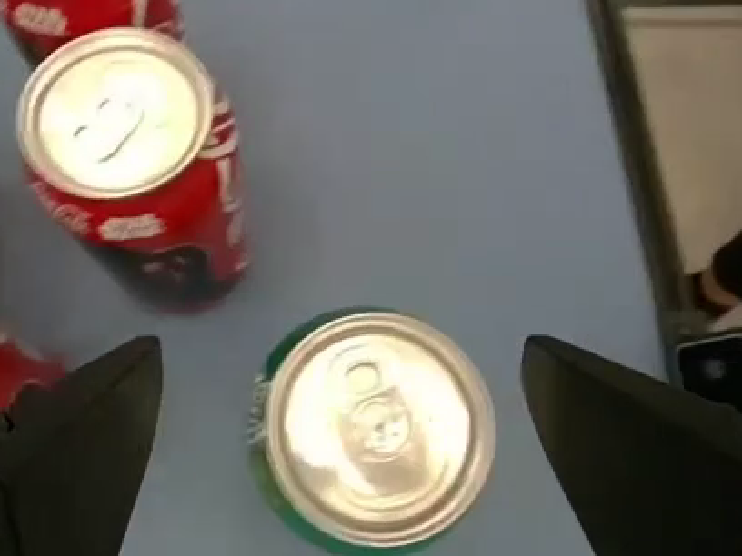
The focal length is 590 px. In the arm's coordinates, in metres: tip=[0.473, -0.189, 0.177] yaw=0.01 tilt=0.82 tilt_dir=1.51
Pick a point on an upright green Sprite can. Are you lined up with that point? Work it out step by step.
Upright green Sprite can: at (373, 427)
Spot straight below the gripper: (321, 405)
Error right in the picture: about 0.012 m
Error up in the picture: about -0.005 m
Picture right, in the arm's axes = (cos(yaw), sin(yaw)) = (cos(0.01), sin(0.01)) = (1.000, 0.010)
Picture up, in the arm's axes = (-sin(yaw), cos(yaw)) = (-0.010, 1.000)
Move = error right * picture right + error up * picture up = 0.012 * (1.000, 0.010) + (-0.005) * (-0.010, 1.000) = (0.012, -0.005) m
Goal = tip + move = (0.473, -0.189) + (0.012, -0.005) = (0.485, -0.194) m
Distance to move = sqrt(0.012^2 + (-0.005)^2) = 0.013 m
Lined up (within 0.02 m)? 0.013 < 0.02, so yes
